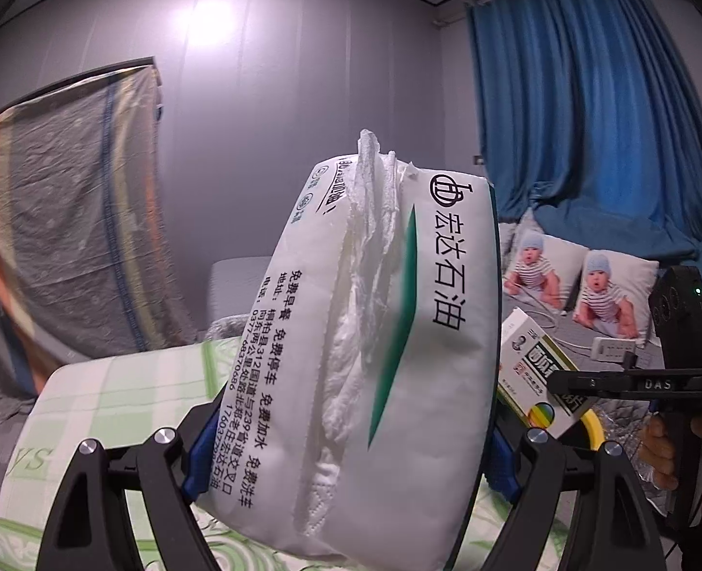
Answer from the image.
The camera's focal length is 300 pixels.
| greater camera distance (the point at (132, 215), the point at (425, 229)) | The point at (132, 215). |
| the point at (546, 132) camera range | 56 inches. |
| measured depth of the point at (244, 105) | 63 inches. |
